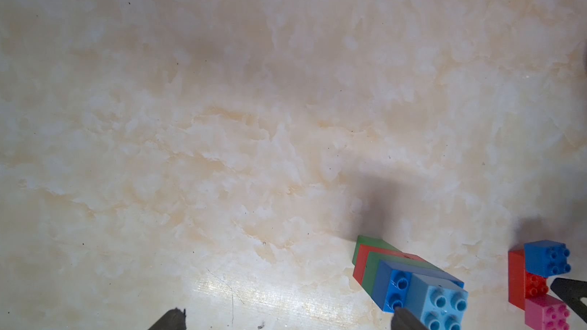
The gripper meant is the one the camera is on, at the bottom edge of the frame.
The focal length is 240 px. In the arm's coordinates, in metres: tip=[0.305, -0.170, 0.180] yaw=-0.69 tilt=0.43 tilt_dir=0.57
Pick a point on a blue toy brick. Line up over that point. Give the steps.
Blue toy brick: at (546, 254)
Spot straight below the gripper: (261, 230)
Gap right in the image ≈ 0.311 m
Gap up in the image ≈ -0.028 m
Image right, in the arm's axes = (cos(yaw), sin(yaw)) = (cos(-0.69), sin(-0.69)) = (0.771, -0.637)
Image up, in the arm's axes = (-sin(yaw), cos(yaw)) = (0.637, 0.771)
Move = gap right * image right + gap up * image up = 0.311 * (0.771, -0.637) + (-0.028) * (0.637, 0.771) = (0.222, -0.220) m
New position = tip + move = (0.305, -0.170) + (0.222, -0.220) = (0.527, -0.390) m
Length of the move = sqrt(0.222^2 + (-0.220)^2) = 0.313 m
Lined up to begin with (within 0.02 m)? 0.313 >= 0.02, so no
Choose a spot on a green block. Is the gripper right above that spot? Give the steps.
Green block: at (375, 257)
Spot straight below the gripper: (261, 230)
Gap right in the image ≈ 0.093 m
Gap up in the image ≈ -0.010 m
Image right, in the arm's axes = (cos(yaw), sin(yaw)) = (cos(-0.69), sin(-0.69)) = (0.771, -0.637)
Image up, in the arm's axes = (-sin(yaw), cos(yaw)) = (0.637, 0.771)
Move = gap right * image right + gap up * image up = 0.093 * (0.771, -0.637) + (-0.010) * (0.637, 0.771) = (0.065, -0.067) m
New position = tip + move = (0.305, -0.170) + (0.065, -0.067) = (0.370, -0.237) m
Length of the move = sqrt(0.065^2 + (-0.067)^2) = 0.093 m
Lined up (within 0.02 m)? 0.093 >= 0.02, so no
